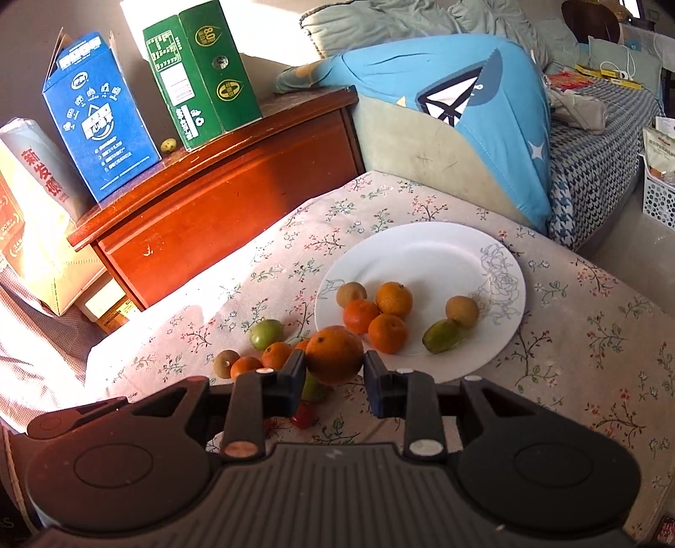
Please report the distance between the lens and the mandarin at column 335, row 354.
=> About 13.5 centimeters from the camera.
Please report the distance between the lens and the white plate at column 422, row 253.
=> About 33.4 centimeters from the camera.
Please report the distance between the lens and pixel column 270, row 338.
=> About 29.8 centimeters from the camera.
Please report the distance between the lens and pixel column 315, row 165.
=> About 48.5 centimeters from the camera.
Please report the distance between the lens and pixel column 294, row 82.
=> About 57.4 centimeters from the camera.
